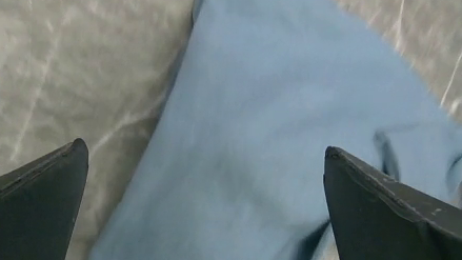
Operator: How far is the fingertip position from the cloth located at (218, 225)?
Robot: ~6 inches
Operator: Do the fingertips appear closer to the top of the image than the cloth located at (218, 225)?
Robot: yes
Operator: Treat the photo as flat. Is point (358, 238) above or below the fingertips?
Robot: below
